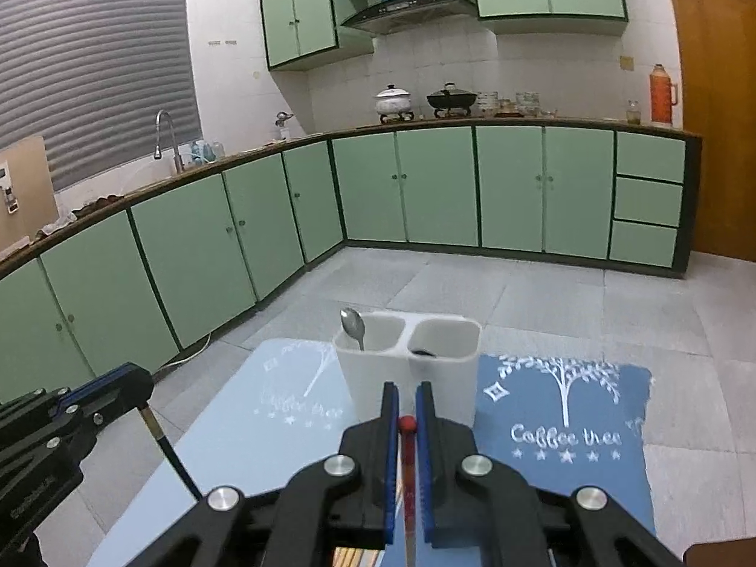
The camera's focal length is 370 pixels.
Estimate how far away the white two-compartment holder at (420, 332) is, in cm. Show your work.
True size ≈ 14.1 cm
Opposite edges: (340, 365), (476, 371)
Apparent size = √((476 - 340)² + (371 - 365)²) = 136 px
Depth = focal length × true size / apparent size = 370 × 14.1 / 136 = 38.4 cm
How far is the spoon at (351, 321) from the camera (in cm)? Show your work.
True size ≈ 4.4 cm
Opposite edges: (343, 309), (363, 341)
Apparent size = √((363 - 343)² + (341 - 309)²) = 38 px
Depth = focal length × true size / apparent size = 370 × 4.4 / 38 = 42.8 cm
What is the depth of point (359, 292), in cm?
188.6
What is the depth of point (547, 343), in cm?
134.9
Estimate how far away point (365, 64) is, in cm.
230.2
